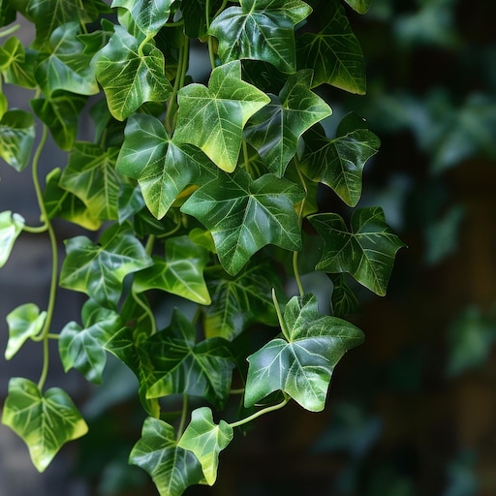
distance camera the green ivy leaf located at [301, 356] Around 55.8 centimetres.
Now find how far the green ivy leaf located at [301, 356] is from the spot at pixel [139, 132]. Around 14.2 centimetres.
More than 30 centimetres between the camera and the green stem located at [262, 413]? Yes.
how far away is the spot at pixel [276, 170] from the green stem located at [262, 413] Around 12.2 centimetres.
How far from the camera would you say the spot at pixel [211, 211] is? Around 56.2 centimetres.
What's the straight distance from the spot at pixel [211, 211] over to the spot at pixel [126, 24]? Around 11.4 centimetres.
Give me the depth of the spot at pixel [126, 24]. Around 59.7 centimetres.
